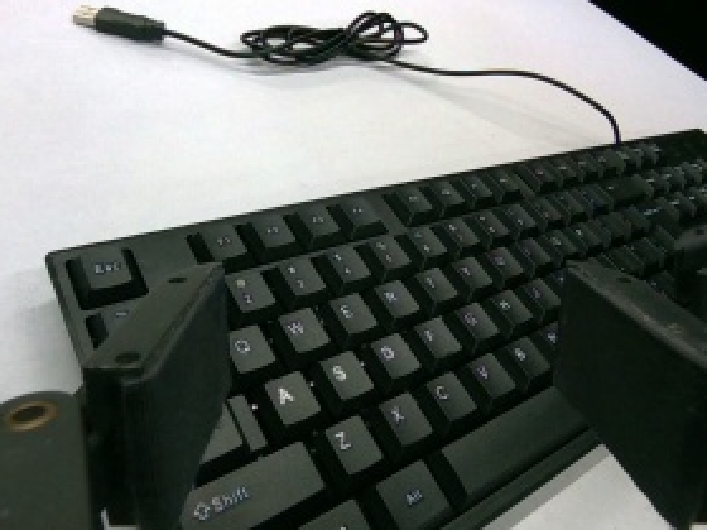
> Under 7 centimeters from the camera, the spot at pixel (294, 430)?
no
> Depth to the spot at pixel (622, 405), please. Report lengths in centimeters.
8.1 centimeters
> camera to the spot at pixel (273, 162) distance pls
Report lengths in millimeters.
257 millimeters
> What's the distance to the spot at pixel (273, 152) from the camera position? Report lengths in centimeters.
26.2 centimeters
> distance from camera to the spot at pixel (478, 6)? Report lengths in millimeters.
495 millimeters
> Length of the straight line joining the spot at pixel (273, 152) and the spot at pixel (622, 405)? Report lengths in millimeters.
211 millimeters
